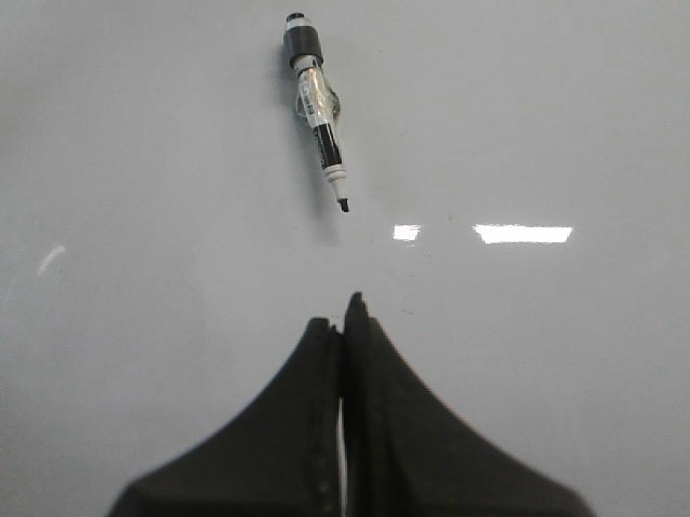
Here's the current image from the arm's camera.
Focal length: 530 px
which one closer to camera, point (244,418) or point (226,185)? Point (244,418) is in front.
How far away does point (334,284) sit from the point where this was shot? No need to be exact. Estimated at 35 centimeters.
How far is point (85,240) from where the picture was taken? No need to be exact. I'd say 36 centimeters.
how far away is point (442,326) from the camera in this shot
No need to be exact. That's 35 centimeters.
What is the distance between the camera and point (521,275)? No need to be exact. Roughly 35 centimeters.
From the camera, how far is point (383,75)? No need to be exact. Approximately 37 centimeters.
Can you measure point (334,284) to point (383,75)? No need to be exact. Straight line: 15 centimeters.
